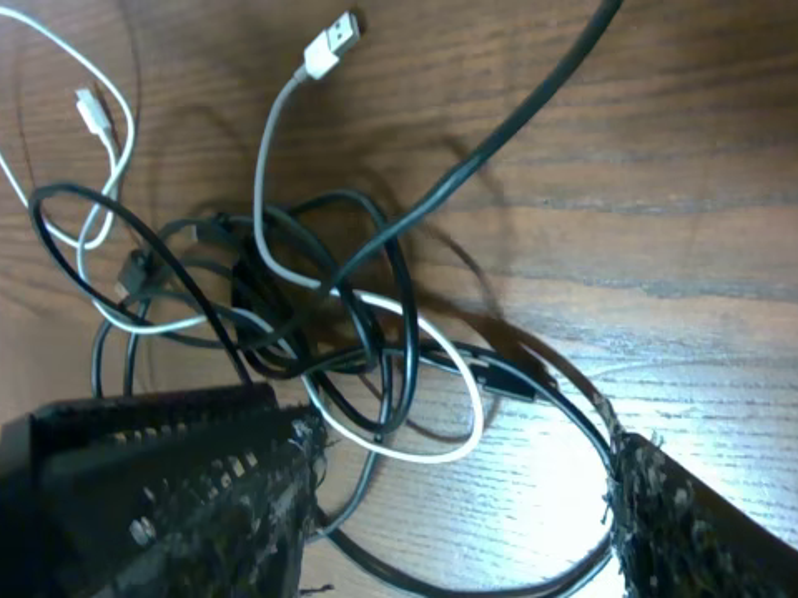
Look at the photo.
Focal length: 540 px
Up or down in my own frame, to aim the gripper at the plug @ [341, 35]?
It's up in the gripper's frame.
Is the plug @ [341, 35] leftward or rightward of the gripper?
The answer is left.
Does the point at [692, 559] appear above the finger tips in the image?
No.
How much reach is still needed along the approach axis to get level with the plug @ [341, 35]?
Estimated 0.155 metres.
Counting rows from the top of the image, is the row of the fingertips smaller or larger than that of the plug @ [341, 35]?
The row number is larger for the fingertips.
